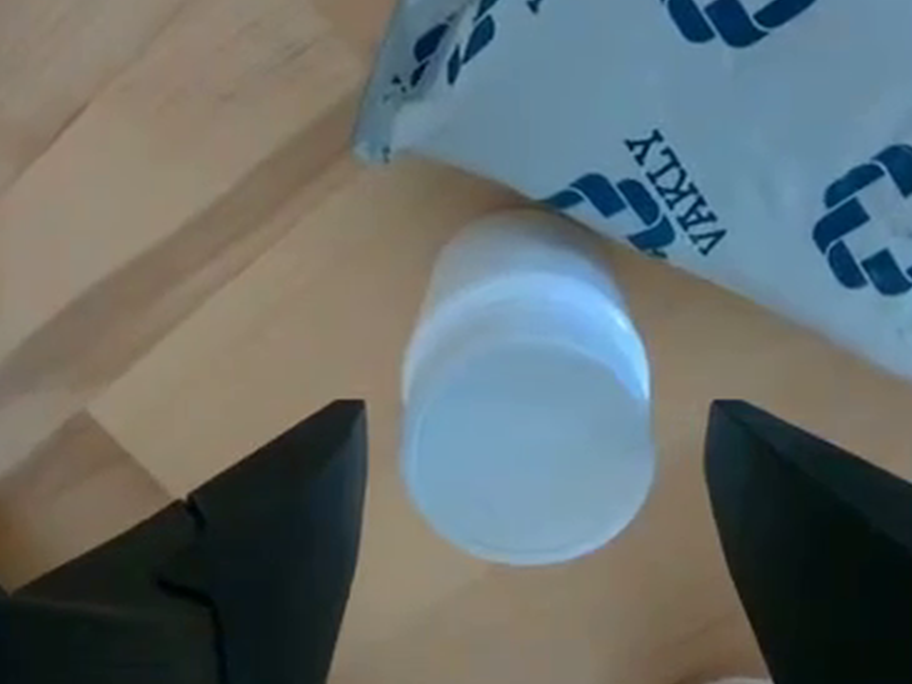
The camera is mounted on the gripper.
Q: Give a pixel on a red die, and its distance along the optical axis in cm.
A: I can't spot any red die.
Q: Any small white bottle in view? True or false?
A: true
